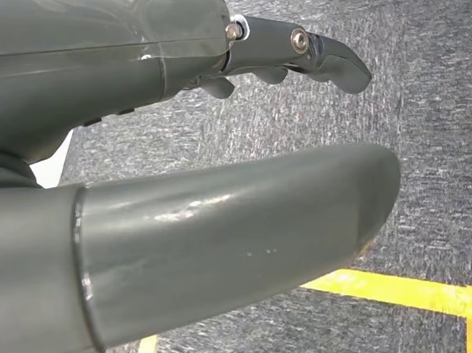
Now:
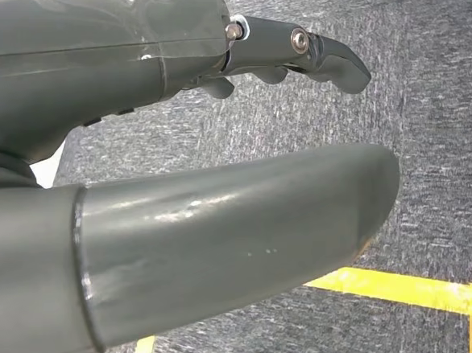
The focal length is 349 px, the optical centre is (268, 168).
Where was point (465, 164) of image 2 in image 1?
[463, 166]
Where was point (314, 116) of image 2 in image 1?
[312, 119]
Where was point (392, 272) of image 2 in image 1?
[390, 274]
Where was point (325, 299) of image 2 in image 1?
[324, 301]
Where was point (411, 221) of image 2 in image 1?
[408, 223]
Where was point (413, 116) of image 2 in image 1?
[410, 118]
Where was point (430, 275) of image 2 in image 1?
[427, 277]
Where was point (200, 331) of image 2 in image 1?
[201, 333]
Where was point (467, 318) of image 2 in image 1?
[464, 320]
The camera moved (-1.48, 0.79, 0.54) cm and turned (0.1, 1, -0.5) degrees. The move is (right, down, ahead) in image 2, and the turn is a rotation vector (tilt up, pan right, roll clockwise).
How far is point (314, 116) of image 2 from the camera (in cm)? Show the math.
Match in image 1: (312, 119)
Lens distortion: small
Corrected for the turn = (312, 119) rotated by (-0.1, -1, 0.5) degrees = (306, 120)
Shift in x = 306 - 314 = -8 px, too small to triangulate
Estimated depth ≈ 74.6 cm
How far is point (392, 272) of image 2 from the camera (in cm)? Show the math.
Match in image 1: (390, 274)
Lens distortion: small
Corrected for the turn = (390, 274) rotated by (-0.1, -1, 0.5) degrees = (382, 275)
Shift in x = 382 - 392 = -10 px
Pixels from centre = 382 - 268 = 114 px
Depth = (focal length × move right - pixels from centre × move ahead) / shift = (349 × (-1.48) - 114 × 0.54) / (-10) = (-516.52 - 61.56) / (-10) = -578.08 / (-10) = 57.8 cm
